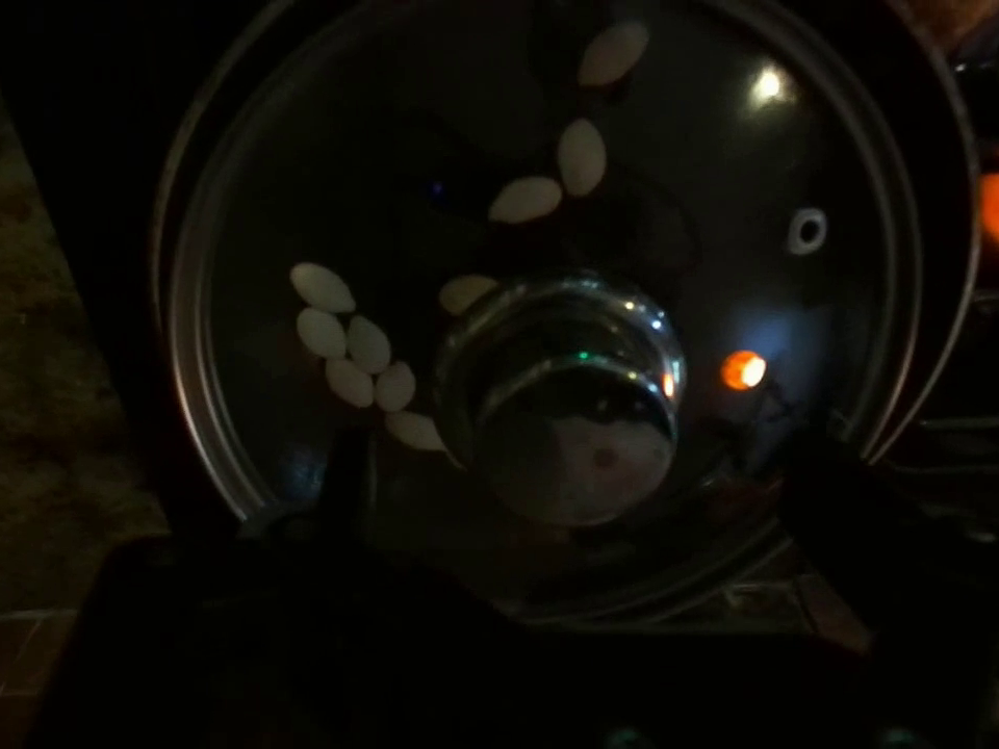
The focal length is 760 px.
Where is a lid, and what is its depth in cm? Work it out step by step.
Position in the image: (599, 173)
Endpoints: (168, 309), (915, 309)
Size in the image = 915 - 168 = 747 px
Real size ≈ 18.9 cm
Depth = focal length · real size / size in the image = 760 · 18.9 / 747 = 19.2 cm
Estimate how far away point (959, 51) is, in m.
0.160
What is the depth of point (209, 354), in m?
0.204
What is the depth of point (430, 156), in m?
0.198
